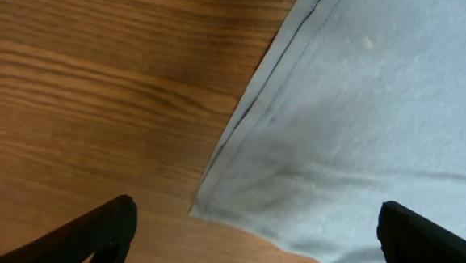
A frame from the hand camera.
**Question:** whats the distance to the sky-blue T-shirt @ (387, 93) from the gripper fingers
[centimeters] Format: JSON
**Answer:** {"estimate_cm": 10.8}

